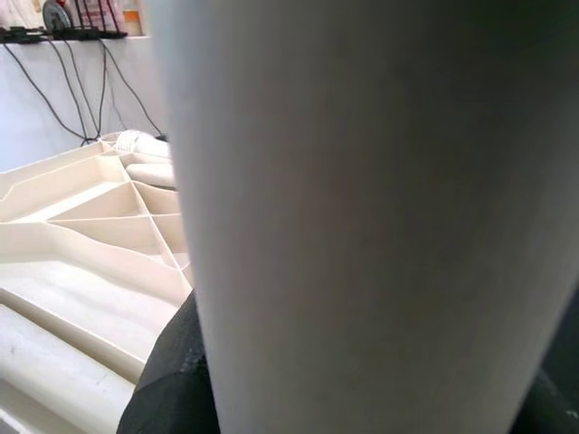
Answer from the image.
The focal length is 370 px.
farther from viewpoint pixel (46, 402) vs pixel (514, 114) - pixel (46, 402)
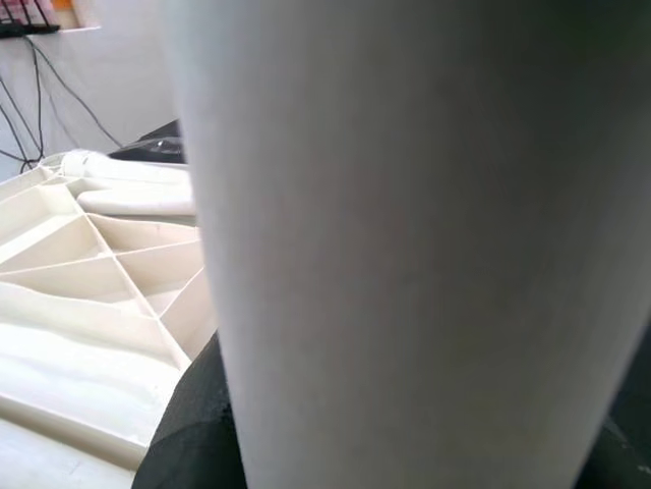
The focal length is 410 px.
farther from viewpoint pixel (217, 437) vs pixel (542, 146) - pixel (217, 437)
